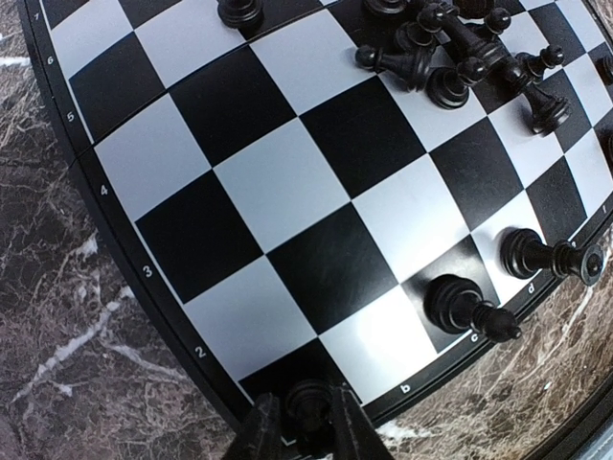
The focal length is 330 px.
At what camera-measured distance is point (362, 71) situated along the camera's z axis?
10.0 cm

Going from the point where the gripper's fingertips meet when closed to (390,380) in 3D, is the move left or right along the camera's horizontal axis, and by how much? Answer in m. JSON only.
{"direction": "right", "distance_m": 0.030}

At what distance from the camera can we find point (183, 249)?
0.328 ft

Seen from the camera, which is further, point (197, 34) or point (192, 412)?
point (192, 412)

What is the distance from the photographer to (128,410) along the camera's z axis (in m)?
0.116

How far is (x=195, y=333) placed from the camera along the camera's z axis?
101 millimetres

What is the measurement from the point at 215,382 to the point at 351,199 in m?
0.076

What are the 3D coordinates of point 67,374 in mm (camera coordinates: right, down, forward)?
(-105, 65, 114)

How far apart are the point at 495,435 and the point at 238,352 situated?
0.141 m

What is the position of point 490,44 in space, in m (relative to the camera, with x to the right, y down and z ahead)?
(0.065, -0.062, 0.085)

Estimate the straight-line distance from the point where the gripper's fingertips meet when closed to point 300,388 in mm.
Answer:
7

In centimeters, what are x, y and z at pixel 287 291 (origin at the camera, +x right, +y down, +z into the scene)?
(-0.3, 1.9, 10.2)

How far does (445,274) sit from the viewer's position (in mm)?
104

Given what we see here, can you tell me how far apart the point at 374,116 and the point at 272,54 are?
4.0cm

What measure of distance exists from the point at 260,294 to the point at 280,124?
2.12 inches

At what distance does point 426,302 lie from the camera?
0.341 feet

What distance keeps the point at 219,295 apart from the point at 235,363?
2.4cm

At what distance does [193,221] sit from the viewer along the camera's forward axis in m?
0.100

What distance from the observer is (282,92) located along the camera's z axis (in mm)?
100

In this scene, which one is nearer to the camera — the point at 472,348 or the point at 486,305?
the point at 486,305

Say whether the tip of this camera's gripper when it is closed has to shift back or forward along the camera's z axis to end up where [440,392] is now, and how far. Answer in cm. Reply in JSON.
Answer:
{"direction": "forward", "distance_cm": 3.1}

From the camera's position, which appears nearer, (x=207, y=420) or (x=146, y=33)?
(x=146, y=33)

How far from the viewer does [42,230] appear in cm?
11.2

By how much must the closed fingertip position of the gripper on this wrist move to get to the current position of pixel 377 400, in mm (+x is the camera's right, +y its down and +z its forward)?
(26, 6, 12)
